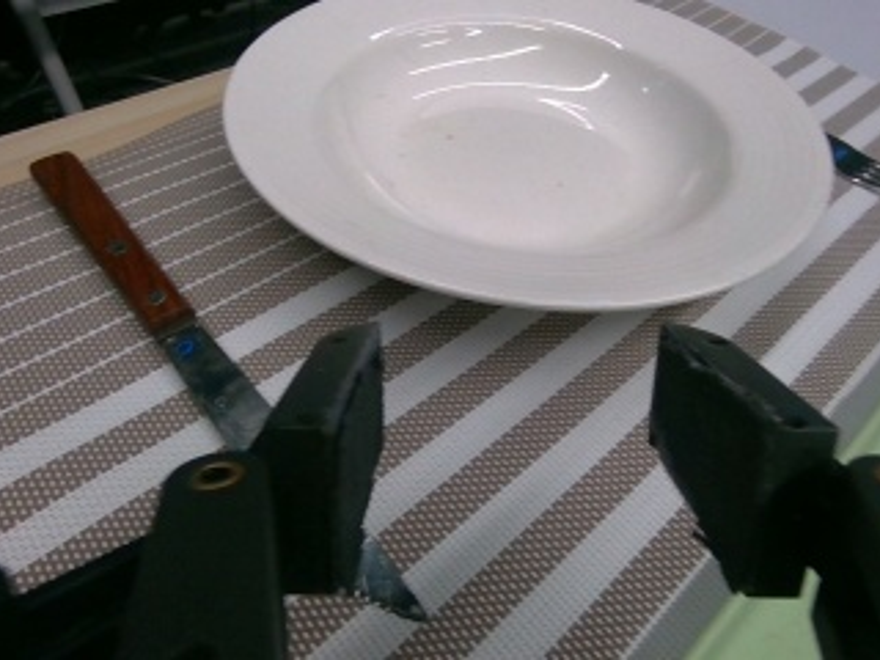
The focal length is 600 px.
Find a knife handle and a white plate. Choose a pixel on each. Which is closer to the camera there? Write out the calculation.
Knife handle: pixel (75, 196), depth ~ 20.0 cm
White plate: pixel (545, 155), depth ~ 23.8 cm
Depths: 20.0 < 23.8
Closer: knife handle
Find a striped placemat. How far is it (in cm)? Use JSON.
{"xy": [529, 521], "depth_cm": 14.8}
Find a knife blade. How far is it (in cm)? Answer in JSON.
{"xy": [226, 394], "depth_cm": 16.2}
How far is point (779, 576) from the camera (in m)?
0.073
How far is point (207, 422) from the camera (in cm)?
15.9
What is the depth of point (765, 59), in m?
0.325
